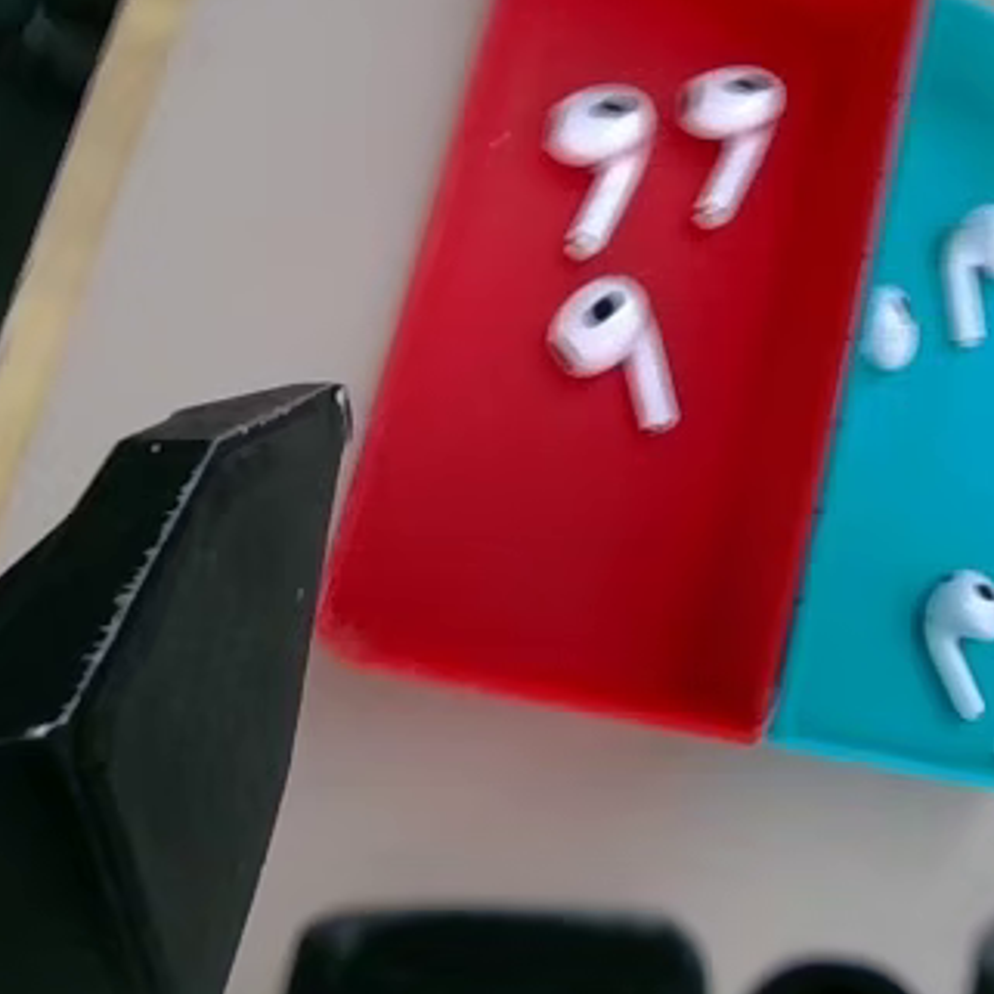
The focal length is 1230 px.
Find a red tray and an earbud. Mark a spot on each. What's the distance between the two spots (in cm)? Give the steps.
Red tray: pixel (534, 549), depth ≈ 22.8 cm
Earbud: pixel (605, 326), depth ≈ 22.8 cm
Gap across the image ≈ 4.4 cm
Depth gap = 22.8 − 22.8 = 0.0 cm
Distance = √(gap across the image² + depth gap²) = √(4.4² + 0.0²) = 4.4 cm
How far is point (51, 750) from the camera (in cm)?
5.7
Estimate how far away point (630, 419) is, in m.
0.24
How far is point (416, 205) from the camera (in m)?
0.23
